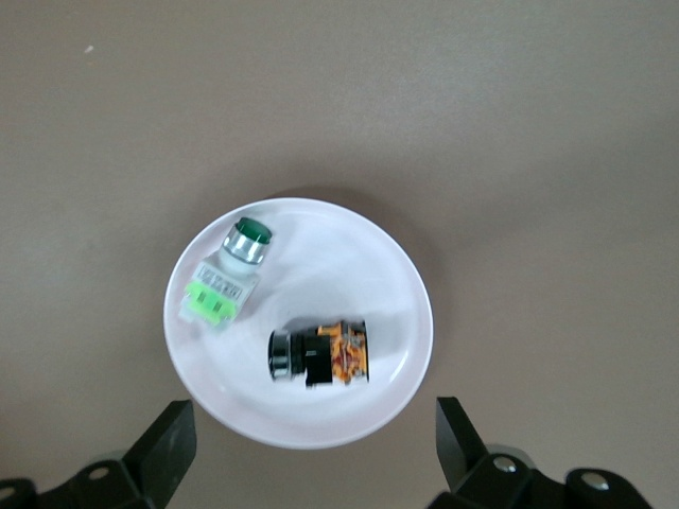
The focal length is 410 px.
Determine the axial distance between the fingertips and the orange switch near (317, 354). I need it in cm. ~10.6 cm
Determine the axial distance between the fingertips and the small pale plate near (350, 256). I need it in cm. ~12.3 cm
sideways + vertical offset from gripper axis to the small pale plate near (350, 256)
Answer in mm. Right by 18 mm, up by 46 mm
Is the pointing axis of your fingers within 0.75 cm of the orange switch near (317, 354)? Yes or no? No
